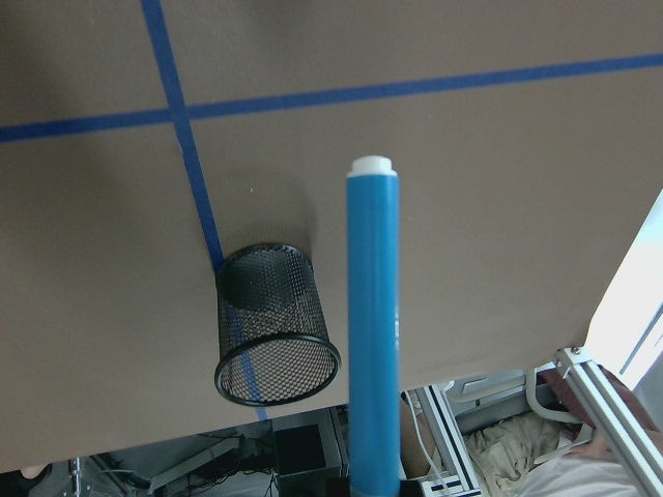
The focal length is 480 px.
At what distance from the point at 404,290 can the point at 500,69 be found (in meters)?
0.218

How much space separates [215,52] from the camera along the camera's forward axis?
277 mm

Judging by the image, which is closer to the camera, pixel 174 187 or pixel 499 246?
pixel 174 187

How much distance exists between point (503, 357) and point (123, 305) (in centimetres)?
44.1

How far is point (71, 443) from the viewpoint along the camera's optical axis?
0.520 metres

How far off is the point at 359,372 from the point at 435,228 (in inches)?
11.97

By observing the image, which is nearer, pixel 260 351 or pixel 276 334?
pixel 276 334

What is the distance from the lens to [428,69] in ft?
1.021

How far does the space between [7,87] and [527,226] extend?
0.404 metres

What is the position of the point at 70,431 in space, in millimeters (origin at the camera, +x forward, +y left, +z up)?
(505, 276, -196)

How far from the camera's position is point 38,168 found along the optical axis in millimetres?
301

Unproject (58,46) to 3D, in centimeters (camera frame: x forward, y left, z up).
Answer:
(25.7, 14.8, 10.9)

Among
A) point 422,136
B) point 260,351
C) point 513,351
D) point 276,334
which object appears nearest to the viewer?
point 276,334

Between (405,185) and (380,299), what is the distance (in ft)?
0.865

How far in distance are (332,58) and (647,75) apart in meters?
0.239

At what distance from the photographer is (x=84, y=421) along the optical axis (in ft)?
1.636

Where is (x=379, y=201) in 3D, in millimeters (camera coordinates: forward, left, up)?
(119, -12, 11)

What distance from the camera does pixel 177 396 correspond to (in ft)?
1.643

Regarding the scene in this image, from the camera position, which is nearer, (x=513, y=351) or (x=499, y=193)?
(x=499, y=193)

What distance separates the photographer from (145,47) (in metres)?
0.267

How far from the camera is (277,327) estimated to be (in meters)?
0.323

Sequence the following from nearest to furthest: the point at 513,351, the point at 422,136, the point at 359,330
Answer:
the point at 359,330 < the point at 422,136 < the point at 513,351

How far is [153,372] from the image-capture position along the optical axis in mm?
466
